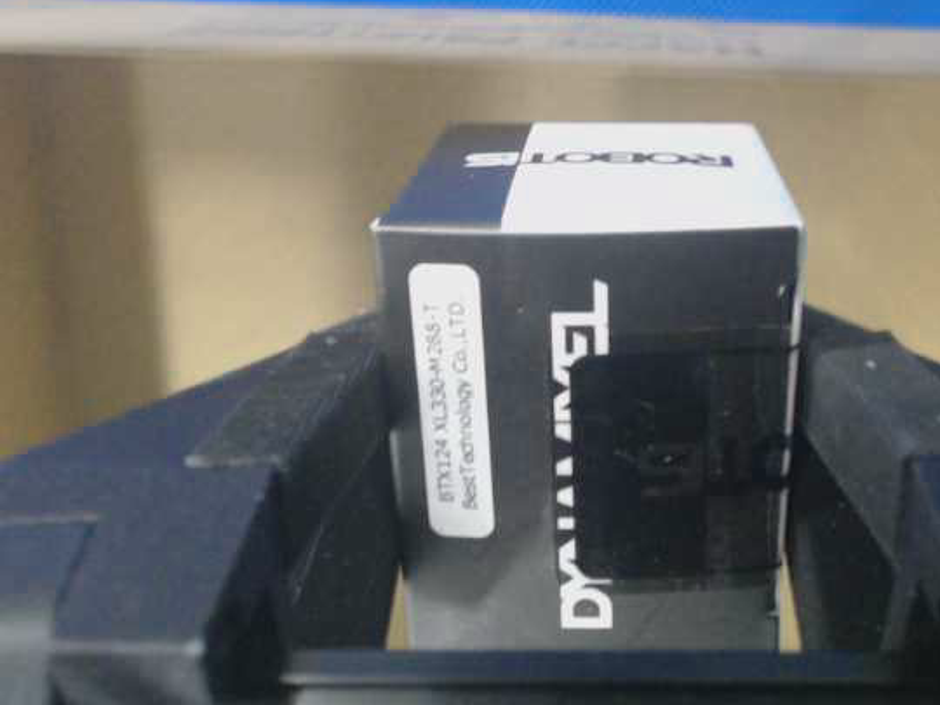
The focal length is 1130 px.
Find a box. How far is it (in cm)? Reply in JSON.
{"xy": [589, 282], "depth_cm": 11.9}
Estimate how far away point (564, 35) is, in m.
0.186
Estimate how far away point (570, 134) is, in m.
0.154
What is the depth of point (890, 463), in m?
0.101
